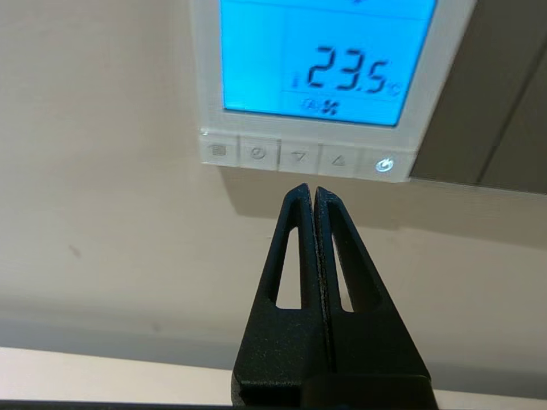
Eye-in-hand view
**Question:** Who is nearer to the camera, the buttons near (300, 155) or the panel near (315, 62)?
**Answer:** the panel

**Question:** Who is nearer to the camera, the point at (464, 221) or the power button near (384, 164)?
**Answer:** the power button near (384, 164)

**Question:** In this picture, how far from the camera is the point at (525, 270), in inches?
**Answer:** 8.0 in

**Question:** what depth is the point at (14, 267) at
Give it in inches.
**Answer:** 9.5 in

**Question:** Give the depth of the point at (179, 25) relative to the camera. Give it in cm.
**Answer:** 13.3 cm

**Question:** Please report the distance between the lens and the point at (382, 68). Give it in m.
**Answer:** 0.121 m

